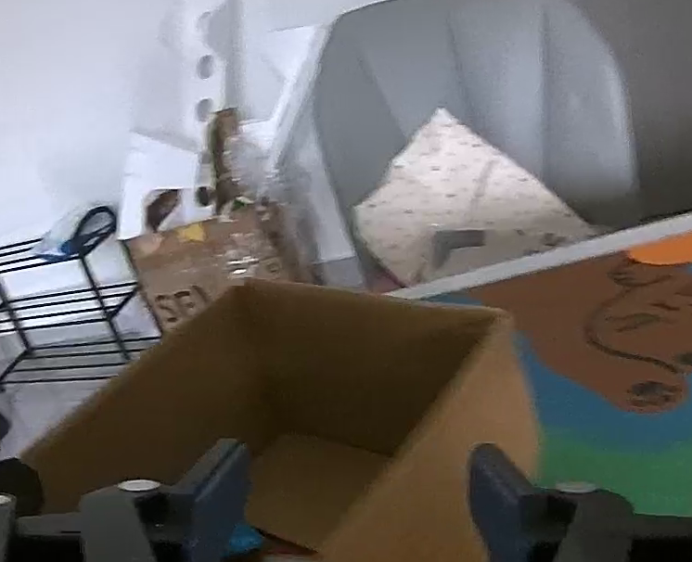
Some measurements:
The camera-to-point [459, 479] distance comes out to 24 centimetres.
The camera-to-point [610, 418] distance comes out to 35 centimetres.
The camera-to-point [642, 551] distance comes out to 8 centimetres.
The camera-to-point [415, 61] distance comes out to 106 centimetres.
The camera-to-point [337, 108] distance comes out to 102 centimetres.
